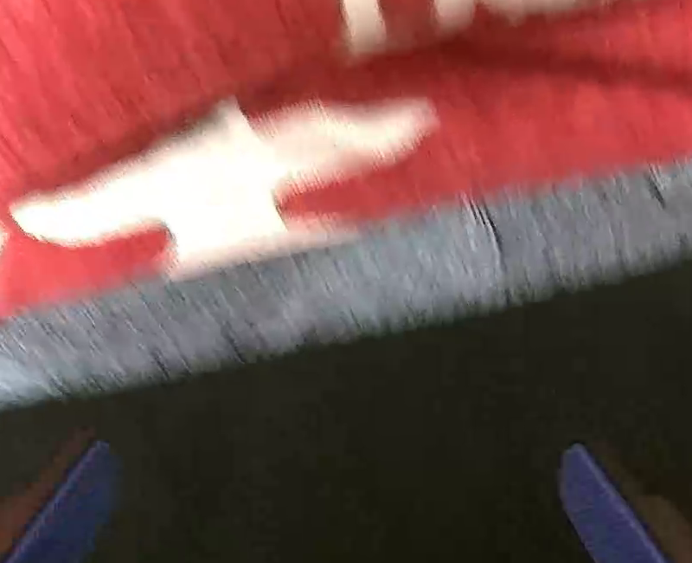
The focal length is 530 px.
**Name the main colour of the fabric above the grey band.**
Red

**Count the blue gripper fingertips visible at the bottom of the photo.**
There are two blue gripper fingertips.

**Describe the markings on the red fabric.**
It has pale cream shapes printed or woven on it.

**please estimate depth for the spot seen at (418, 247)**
Around 17.9 cm.

